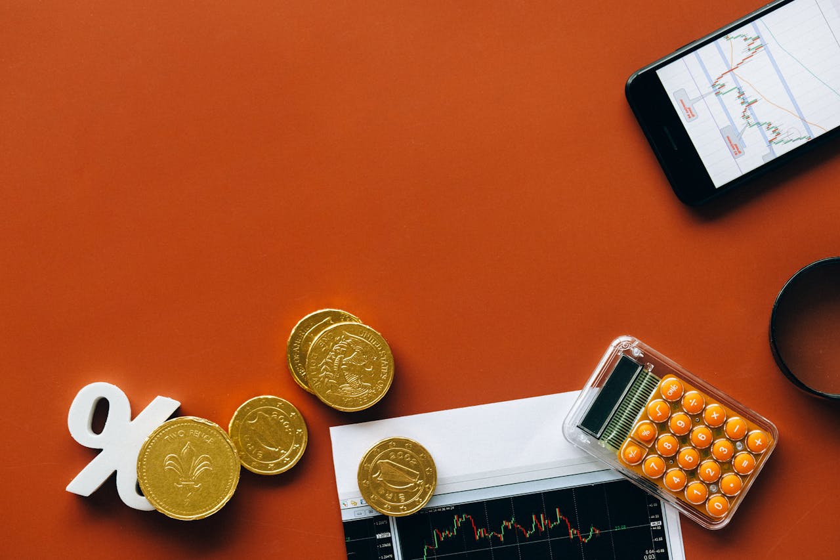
Measured in 3D, the distance from the spot at pixel (798, 457) to the gold coin at pixel (188, 467) is thirty centimetres.
Between the percent sign sculpture at pixel (114, 439) and the stack of gold coin at pixel (340, 360), the distance is twelve centimetres.
The camera sees the gold coin at pixel (188, 467) at a depth of thirty-eight centimetres.
The image puts the calculator plastic case at pixel (660, 430) at a depth of thirty-eight centimetres.
From the lens, the stack of gold coin at pixel (340, 360) is about thirty-seven centimetres away.
In the real scene, the spot at pixel (128, 238) and the calculator plastic case at pixel (660, 430) are separated by twenty-eight centimetres, point to point.
The spot at pixel (128, 238) sits thirty-eight centimetres from the camera.
